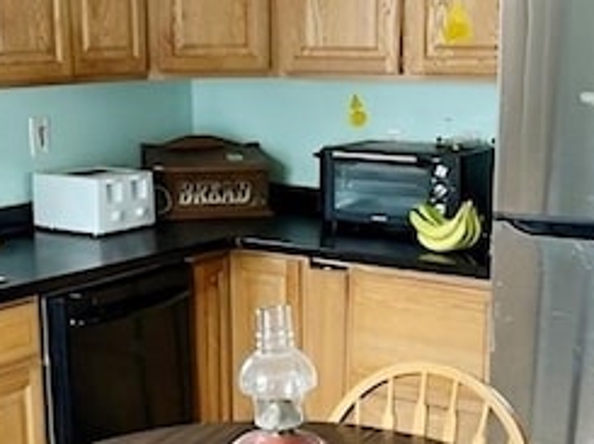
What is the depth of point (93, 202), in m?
3.533
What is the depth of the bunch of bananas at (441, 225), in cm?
326.0
